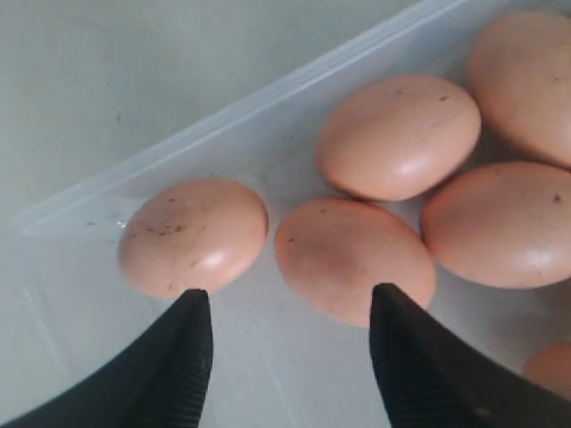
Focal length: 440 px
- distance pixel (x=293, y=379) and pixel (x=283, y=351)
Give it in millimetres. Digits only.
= 13
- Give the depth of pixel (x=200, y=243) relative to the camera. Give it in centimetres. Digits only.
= 15
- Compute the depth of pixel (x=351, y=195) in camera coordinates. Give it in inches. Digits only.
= 6
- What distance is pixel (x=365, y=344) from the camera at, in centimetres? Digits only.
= 19
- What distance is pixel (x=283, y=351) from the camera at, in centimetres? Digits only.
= 19
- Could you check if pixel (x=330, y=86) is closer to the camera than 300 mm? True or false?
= true
